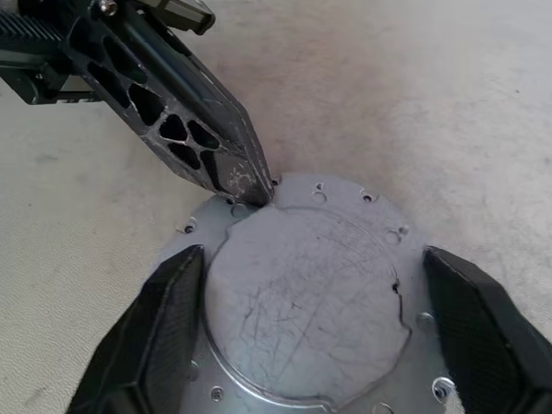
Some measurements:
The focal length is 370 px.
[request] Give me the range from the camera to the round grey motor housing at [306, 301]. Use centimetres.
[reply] 9.4
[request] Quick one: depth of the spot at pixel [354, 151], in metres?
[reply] 0.161
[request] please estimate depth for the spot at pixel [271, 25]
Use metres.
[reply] 0.211
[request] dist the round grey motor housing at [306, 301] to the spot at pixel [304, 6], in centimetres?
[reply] 19.5
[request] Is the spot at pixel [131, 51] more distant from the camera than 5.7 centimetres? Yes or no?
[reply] Yes.
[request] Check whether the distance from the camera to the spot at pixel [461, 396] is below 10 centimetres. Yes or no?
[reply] Yes.
